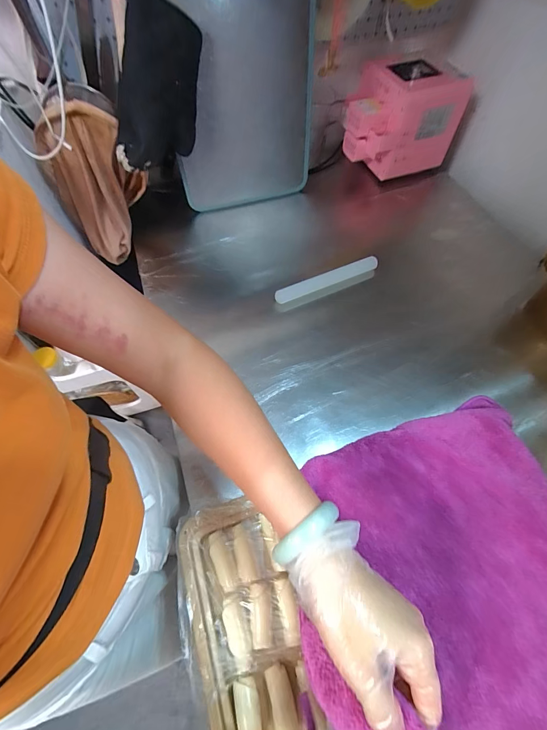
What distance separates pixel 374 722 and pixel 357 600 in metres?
0.063

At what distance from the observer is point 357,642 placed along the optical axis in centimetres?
20.5

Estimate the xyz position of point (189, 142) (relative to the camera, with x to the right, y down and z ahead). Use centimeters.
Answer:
(-15.3, -40.4, 59.2)

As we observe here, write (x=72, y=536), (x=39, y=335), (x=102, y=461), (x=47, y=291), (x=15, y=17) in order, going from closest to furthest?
1. (x=47, y=291)
2. (x=39, y=335)
3. (x=72, y=536)
4. (x=102, y=461)
5. (x=15, y=17)

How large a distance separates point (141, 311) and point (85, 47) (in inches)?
29.06

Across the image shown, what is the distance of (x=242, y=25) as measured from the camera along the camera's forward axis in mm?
562

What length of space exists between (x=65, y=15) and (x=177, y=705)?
5.685 ft

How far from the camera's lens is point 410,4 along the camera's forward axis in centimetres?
65.8

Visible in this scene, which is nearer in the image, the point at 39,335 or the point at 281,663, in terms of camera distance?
the point at 39,335

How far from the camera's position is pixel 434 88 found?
66.6 cm

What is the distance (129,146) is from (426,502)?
72.3cm

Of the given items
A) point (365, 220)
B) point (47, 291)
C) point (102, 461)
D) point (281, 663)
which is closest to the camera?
point (47, 291)

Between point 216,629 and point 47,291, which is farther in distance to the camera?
point 216,629

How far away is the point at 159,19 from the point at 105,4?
22.1cm

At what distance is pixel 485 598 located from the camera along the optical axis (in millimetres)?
379

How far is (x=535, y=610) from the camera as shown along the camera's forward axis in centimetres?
37.4

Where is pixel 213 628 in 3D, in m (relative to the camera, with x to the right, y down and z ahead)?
(-0.071, 0.307, 0.381)

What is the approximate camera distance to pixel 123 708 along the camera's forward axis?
1021mm

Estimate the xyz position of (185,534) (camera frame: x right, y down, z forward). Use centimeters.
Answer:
(-11.4, 21.9, 42.1)

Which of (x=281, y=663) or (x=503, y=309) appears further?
(x=503, y=309)

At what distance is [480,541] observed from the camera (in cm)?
40.8

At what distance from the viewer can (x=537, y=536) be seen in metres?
0.409

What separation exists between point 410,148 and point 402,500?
76.5cm
